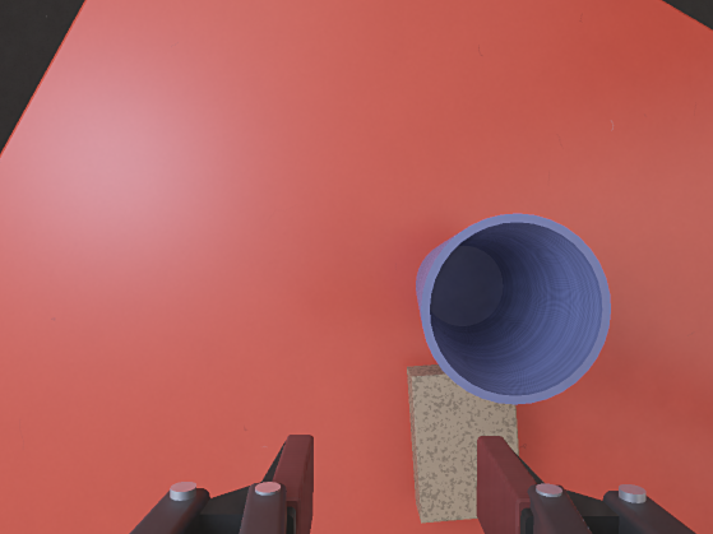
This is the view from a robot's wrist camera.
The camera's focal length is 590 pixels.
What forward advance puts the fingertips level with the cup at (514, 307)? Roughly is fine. Approximately 0.14 metres.
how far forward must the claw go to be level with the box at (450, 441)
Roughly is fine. Approximately 0.14 metres.
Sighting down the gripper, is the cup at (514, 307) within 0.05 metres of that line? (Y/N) N.
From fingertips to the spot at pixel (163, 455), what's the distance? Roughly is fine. Approximately 0.19 metres.
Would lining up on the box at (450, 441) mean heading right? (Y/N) Y.
